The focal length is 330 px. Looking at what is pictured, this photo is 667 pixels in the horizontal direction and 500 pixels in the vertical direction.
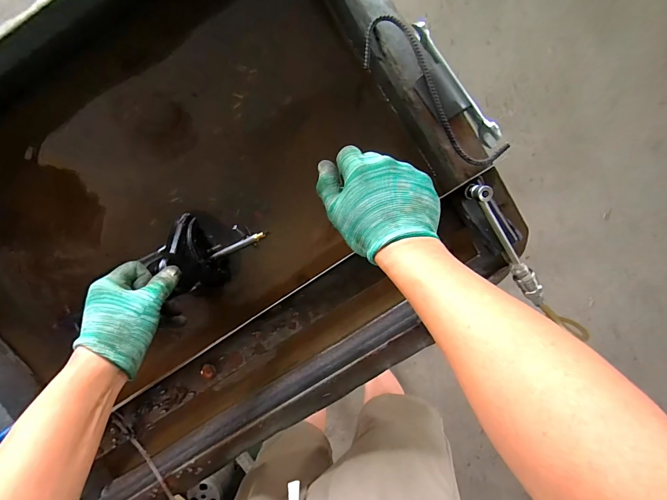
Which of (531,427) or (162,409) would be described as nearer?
(531,427)

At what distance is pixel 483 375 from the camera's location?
214 millimetres

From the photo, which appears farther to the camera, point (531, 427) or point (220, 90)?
point (220, 90)

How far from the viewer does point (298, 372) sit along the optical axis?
499 millimetres

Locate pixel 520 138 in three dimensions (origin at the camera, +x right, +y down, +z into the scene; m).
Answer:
(0.574, -0.342, 1.025)

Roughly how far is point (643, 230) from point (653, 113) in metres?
0.380

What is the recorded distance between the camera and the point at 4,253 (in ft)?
1.972

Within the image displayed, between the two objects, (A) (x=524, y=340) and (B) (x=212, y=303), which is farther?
(B) (x=212, y=303)

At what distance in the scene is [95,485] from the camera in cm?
52.0

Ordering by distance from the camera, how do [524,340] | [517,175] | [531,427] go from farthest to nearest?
1. [517,175]
2. [524,340]
3. [531,427]

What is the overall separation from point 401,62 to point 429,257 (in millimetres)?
242

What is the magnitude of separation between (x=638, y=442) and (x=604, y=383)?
31mm

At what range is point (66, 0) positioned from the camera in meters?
0.392

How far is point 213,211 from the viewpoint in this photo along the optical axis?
22.99 inches

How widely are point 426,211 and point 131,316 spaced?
32.3 cm

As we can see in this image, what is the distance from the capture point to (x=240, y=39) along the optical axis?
51.7 cm

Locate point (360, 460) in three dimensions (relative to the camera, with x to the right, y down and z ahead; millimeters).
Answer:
(38, 298, 474)

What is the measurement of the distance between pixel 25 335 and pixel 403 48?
30.37 inches

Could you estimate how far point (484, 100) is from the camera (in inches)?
44.18

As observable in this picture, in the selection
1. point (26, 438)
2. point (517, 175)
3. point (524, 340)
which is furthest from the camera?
point (517, 175)

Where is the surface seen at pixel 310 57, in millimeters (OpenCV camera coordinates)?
(-36, -296, 514)

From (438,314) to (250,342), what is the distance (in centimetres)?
25.8

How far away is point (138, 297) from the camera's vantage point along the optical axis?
36.5cm
